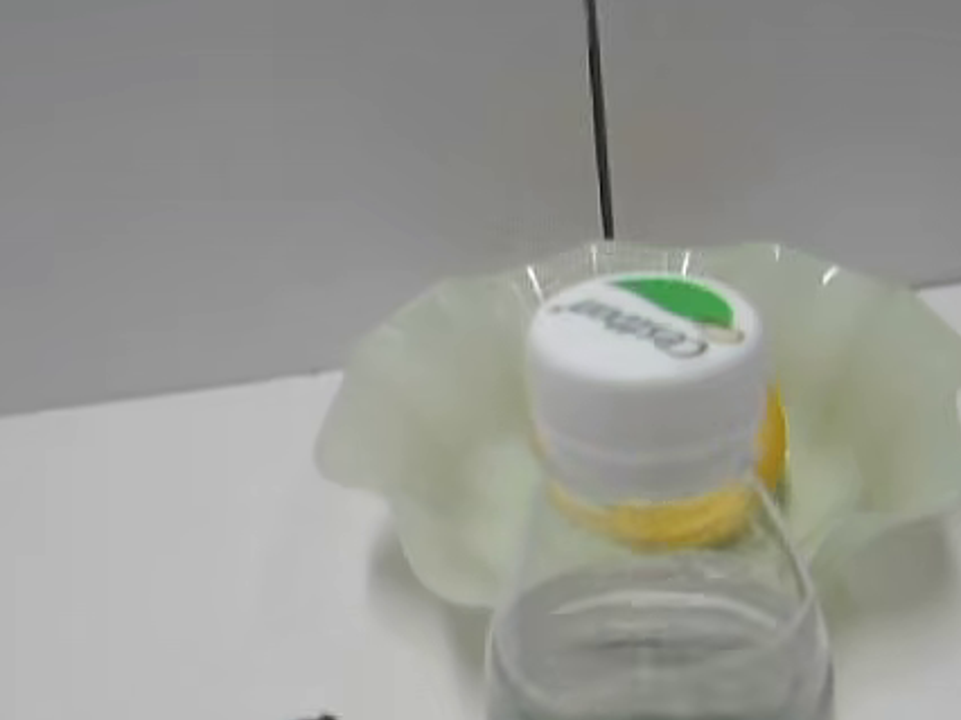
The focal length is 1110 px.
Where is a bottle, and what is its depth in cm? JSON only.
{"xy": [659, 664], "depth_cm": 15.8}
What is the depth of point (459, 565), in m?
0.32
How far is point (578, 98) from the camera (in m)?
0.43
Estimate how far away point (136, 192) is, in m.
0.42
